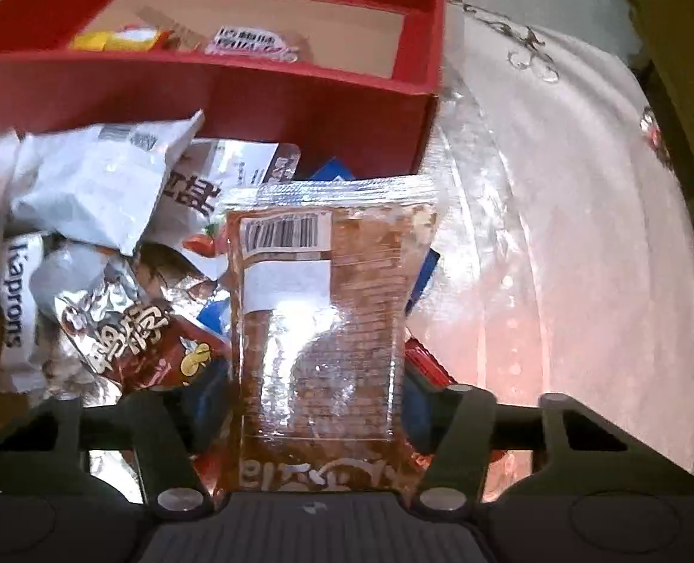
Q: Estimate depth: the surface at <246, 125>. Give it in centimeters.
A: 18.0 centimeters
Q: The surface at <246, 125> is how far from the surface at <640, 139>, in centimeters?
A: 26.1 centimeters
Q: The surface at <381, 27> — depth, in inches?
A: 10.6 inches
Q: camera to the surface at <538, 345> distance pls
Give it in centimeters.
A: 18.6 centimeters
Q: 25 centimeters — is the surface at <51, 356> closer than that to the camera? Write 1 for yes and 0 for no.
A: 1
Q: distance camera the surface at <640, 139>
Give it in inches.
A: 9.8 inches
